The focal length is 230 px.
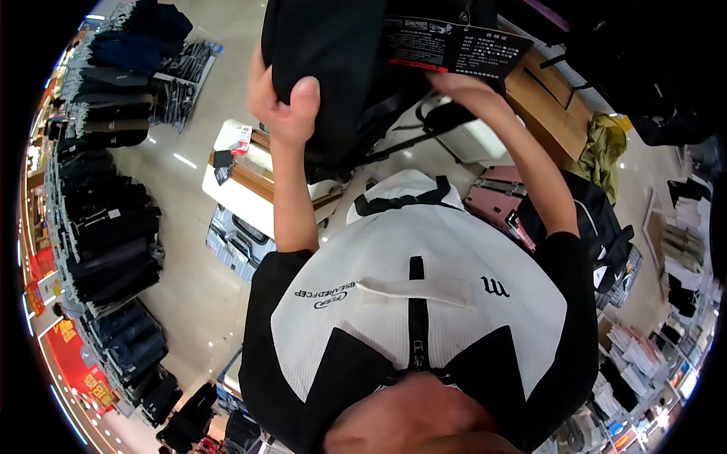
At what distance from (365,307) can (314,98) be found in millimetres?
185

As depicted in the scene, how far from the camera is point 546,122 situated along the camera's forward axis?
2.469 feet

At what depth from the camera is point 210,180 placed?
75.6 cm

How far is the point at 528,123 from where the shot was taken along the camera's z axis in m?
0.806

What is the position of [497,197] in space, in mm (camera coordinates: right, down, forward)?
(586, -162, 970)

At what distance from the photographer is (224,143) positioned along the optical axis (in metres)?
0.695

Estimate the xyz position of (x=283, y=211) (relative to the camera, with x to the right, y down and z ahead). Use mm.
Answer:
(-122, -29, 301)

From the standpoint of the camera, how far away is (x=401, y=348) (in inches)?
6.64

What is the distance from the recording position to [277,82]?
13.2cm

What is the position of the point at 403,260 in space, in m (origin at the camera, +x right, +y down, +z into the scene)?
(0.036, 0.033, 0.272)

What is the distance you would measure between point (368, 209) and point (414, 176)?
24.7 centimetres

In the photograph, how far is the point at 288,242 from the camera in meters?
0.342

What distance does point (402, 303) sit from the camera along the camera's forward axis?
20.7 cm

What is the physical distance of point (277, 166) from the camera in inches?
9.66
